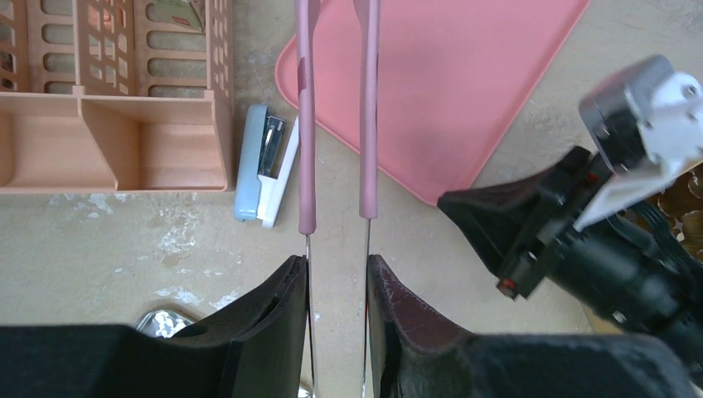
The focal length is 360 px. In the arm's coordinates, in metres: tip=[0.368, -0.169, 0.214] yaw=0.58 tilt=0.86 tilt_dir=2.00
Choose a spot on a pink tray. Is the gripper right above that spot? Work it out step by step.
Pink tray: pixel (469, 50)
Spot straight below the gripper: (311, 231)
Error right in the picture ≈ 0.158 m
Error up in the picture ≈ 0.185 m
Picture right, in the arm's axes = (cos(yaw), sin(yaw)) = (cos(0.58), sin(0.58)) = (0.836, 0.548)
Picture up, in the arm's axes = (-sin(yaw), cos(yaw)) = (-0.548, 0.836)
Move = error right × picture right + error up × picture up = 0.158 × (0.836, 0.548) + 0.185 × (-0.548, 0.836) = (0.031, 0.241) m
New position = tip + move = (0.368, -0.169) + (0.031, 0.241) = (0.399, 0.072) m
Distance to move = √(0.031² + 0.241²) = 0.243 m
Lined up (within 0.02 m)? 0.243 ≥ 0.02, so no
